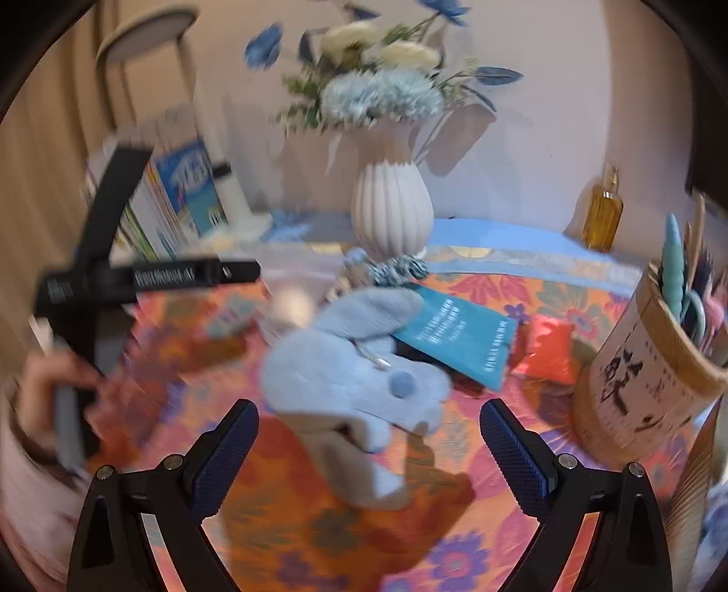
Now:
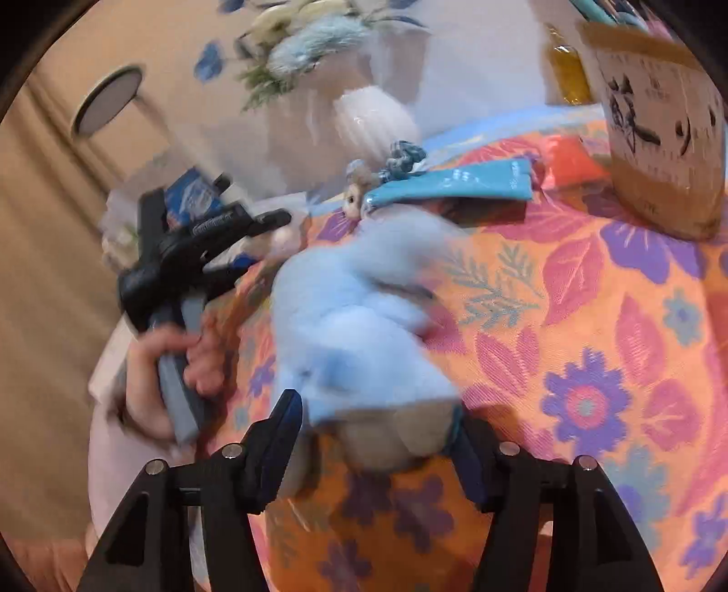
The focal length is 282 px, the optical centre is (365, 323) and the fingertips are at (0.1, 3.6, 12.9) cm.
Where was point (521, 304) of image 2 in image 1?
[443, 480]
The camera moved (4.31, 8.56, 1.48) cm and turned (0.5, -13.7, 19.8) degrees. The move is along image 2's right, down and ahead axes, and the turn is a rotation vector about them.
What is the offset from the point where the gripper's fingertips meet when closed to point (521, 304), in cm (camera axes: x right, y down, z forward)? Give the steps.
In image 1: (443, 480)
Lens distortion: too large to triangulate
Depth ≈ 12.7 cm
Right of the camera ≈ 7.9 cm
Down from the camera ≈ -1.0 cm
Offset = (right, down, depth) - fingertips = (7.9, -1.0, 12.7) - (0.1, 3.6, 12.9) = (7.8, -4.6, -0.2) cm
Would the fingertips close on that exact spot? no
